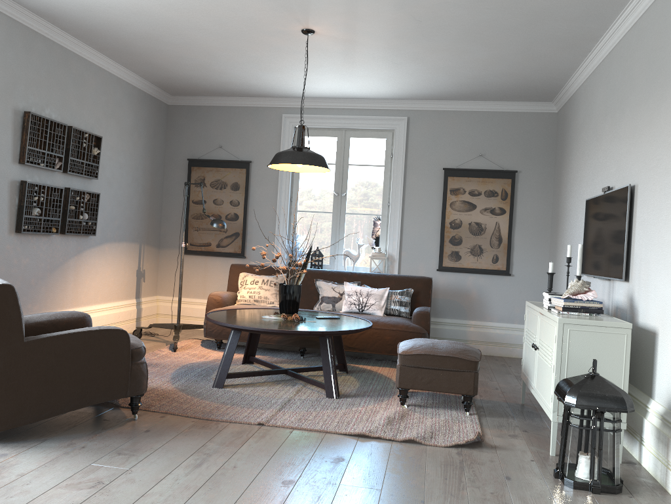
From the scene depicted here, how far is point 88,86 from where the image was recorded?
541cm

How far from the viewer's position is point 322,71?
556 cm

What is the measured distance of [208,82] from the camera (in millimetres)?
6203

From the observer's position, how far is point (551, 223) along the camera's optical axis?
245 inches

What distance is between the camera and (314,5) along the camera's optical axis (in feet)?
13.3

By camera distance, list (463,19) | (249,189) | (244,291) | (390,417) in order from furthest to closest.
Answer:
(249,189) > (244,291) > (463,19) > (390,417)

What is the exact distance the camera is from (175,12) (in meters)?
4.34

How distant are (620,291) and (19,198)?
14.6ft

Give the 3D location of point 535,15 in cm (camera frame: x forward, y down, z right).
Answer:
(399, -160, 137)

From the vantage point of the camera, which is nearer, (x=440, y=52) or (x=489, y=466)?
(x=489, y=466)

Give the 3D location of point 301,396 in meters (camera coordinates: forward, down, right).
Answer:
(4.06, 1.04, -0.24)

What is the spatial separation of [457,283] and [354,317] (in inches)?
76.5

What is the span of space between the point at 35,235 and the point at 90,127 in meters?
1.24

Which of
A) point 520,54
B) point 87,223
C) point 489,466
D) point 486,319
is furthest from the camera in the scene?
point 486,319

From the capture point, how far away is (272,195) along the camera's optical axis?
676 cm

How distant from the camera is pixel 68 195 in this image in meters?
5.10

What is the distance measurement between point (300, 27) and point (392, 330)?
2.65 m

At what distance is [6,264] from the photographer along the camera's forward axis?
4.51 metres

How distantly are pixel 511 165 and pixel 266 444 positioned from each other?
4.40 metres

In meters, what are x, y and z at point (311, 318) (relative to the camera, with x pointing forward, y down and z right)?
(4.64, 0.56, -0.19)

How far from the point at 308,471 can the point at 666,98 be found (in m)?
2.75

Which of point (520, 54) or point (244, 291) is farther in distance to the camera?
point (244, 291)

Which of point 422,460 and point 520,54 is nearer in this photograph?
point 422,460
